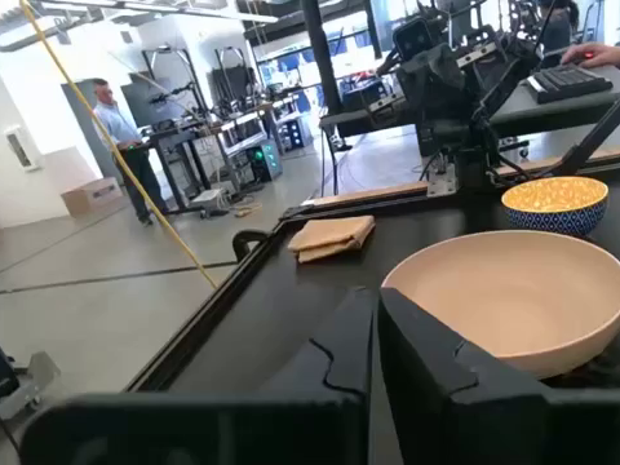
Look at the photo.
1. How far in front of the tool tip does the small bowl at (574, 212) sit along the approach axis, ignoring sideways offset?
Options: 209 mm | 353 mm | 1014 mm | 598 mm
353 mm
2. Operator check: the small bowl at (574, 212) left or right of TCP?
Options: right | left
right
